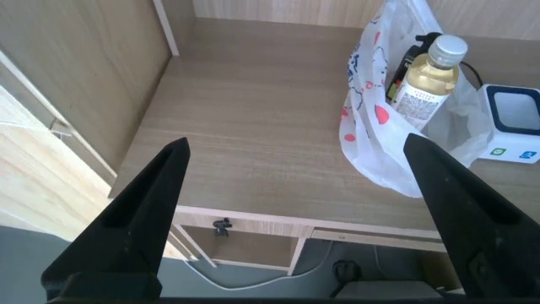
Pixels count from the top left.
### To find the white cap located at (447, 51) in a copy of this photo flipped top-to-bottom, should you look on the left or right?
right

### If the bottle located at (430, 80) were pushed to the right in the image, would it end up nearer the photo's centre?
no

